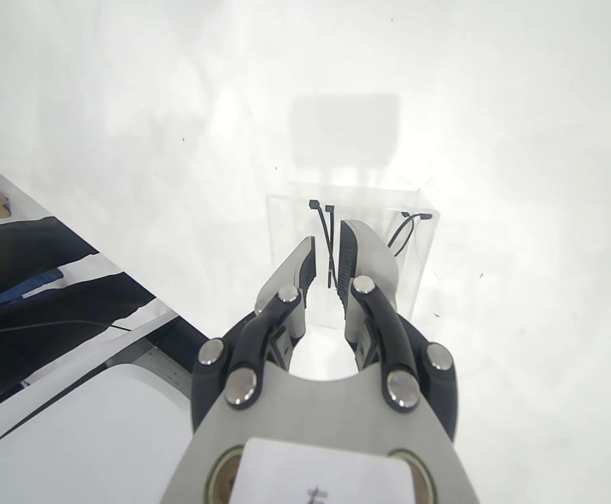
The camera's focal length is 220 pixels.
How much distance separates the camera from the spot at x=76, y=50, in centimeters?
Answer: 15.8 centimeters
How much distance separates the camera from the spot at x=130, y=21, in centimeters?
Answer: 14.2 centimeters
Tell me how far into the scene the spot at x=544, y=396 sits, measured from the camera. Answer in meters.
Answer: 0.176 meters
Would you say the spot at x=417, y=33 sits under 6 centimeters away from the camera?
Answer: no
